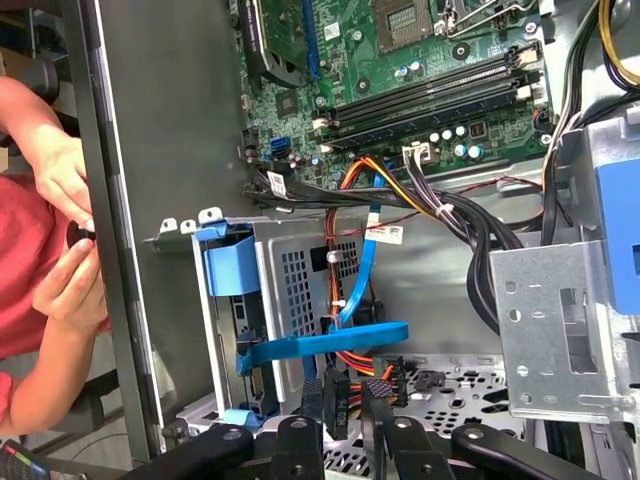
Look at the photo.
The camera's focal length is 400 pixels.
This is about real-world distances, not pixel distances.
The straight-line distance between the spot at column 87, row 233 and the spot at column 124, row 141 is 28.0 cm.
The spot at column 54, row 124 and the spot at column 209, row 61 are 37.5 cm apart.
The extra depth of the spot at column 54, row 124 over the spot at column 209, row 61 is 23.5 cm.
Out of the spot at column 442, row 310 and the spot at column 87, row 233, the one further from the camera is the spot at column 87, row 233.
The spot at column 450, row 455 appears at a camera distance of 10.6 cm.
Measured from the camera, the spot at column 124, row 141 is 23.8 cm away.
